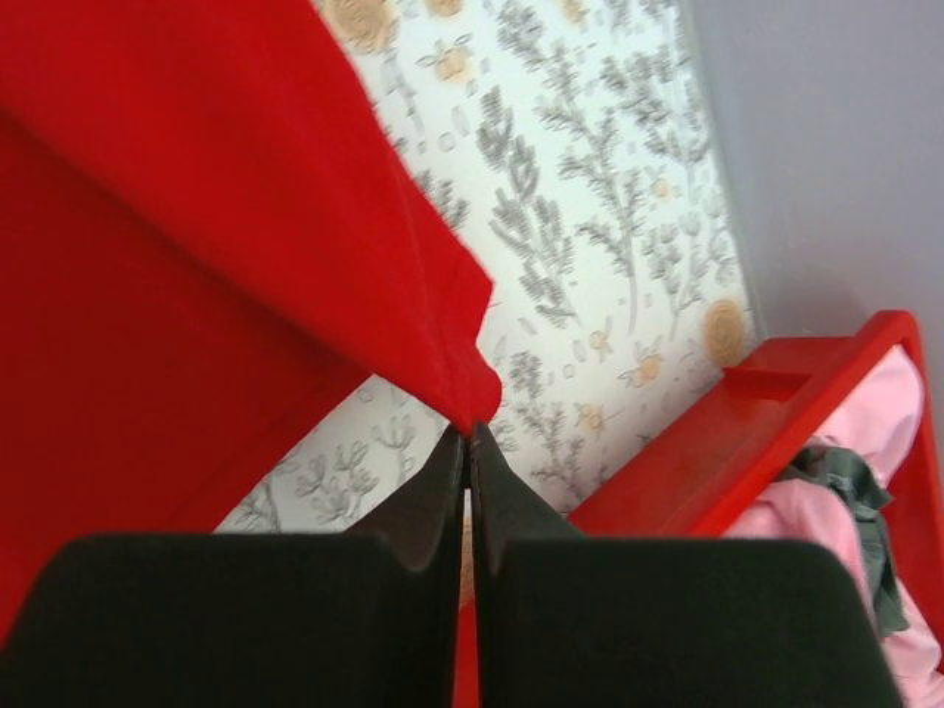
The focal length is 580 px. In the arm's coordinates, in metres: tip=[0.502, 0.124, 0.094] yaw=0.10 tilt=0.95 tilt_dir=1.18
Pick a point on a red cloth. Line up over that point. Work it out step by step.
Red cloth: at (224, 126)
Where the gripper would land: (350, 399)
Gap right in the image ≈ -0.048 m
Gap up in the image ≈ 0.084 m
Image right, in the arm's axes = (cos(yaw), sin(yaw)) = (cos(0.10), sin(0.10)) = (0.995, 0.100)
Image up, in the arm's axes = (-sin(yaw), cos(yaw)) = (-0.100, 0.995)
Move = gap right · image right + gap up · image up = -0.048 · (0.995, 0.100) + 0.084 · (-0.100, 0.995) = (-0.056, 0.079) m
Goal = tip + move = (0.502, 0.124) + (-0.056, 0.079) = (0.446, 0.203) m
Length of the move = √((-0.056)² + 0.079²) = 0.097 m
Already lined up (within 0.02 m)? 0.097 ≥ 0.02, so no
